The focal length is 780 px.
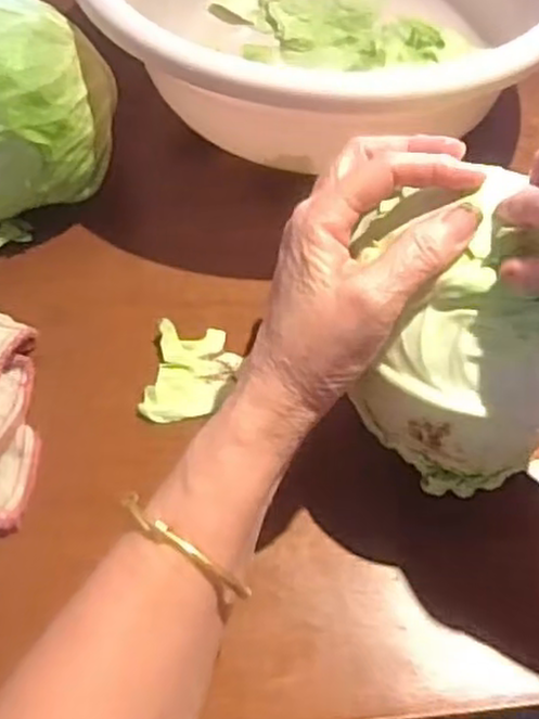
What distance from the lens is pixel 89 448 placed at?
0.416 m

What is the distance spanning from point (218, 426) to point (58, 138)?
0.209 metres

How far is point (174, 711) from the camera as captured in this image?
0.324 metres

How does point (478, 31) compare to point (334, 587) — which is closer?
point (334, 587)

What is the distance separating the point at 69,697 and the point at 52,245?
255mm

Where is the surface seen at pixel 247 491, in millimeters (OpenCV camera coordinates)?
(-7, 49, 324)

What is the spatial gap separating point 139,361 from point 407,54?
0.945 ft

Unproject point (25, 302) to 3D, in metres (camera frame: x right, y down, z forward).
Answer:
(-0.136, -0.036, 0.452)

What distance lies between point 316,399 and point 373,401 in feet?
0.169

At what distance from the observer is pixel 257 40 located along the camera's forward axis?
0.579m

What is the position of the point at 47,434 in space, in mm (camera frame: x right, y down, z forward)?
(-111, 34, 420)

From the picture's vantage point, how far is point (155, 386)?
430 millimetres

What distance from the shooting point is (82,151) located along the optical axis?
0.450 m

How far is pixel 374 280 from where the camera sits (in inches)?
11.79

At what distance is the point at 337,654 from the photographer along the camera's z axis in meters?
0.377

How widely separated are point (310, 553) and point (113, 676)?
110 mm

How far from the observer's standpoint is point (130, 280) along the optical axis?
18.10 inches

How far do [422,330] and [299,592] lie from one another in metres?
0.141

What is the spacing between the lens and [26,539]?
39.8cm
